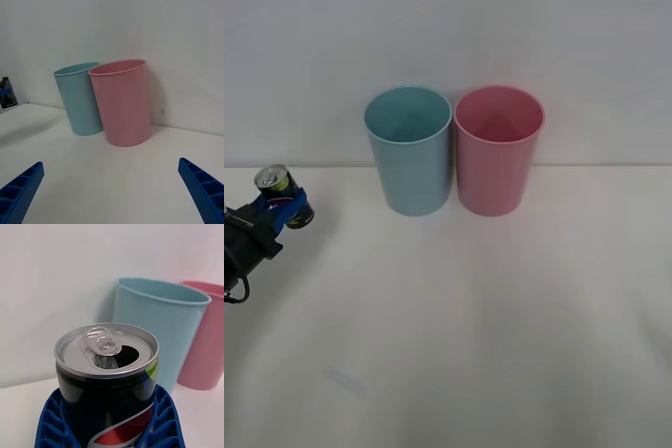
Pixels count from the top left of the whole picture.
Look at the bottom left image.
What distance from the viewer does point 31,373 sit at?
383 mm

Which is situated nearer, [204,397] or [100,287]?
[100,287]

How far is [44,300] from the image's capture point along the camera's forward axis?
324mm

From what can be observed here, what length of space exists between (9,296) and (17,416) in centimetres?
20.3

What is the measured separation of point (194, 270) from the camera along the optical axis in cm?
44.4

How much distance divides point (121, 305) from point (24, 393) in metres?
0.258

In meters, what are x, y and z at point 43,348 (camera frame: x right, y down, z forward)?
(-0.138, 0.024, 0.367)

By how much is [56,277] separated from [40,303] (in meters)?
0.054

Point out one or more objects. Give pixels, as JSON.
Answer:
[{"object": "aluminum can", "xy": [106, 382]}]

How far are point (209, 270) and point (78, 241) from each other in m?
0.350

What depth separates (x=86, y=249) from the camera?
314 millimetres

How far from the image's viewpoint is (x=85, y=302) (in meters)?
0.359

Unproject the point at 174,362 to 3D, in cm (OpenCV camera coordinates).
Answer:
(10.5, 4.3, 31.1)

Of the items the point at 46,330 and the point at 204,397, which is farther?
the point at 204,397

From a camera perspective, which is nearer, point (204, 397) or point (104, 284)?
point (104, 284)

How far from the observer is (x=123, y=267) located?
1.179 feet

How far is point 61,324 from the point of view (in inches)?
14.16

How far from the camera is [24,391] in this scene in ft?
1.209
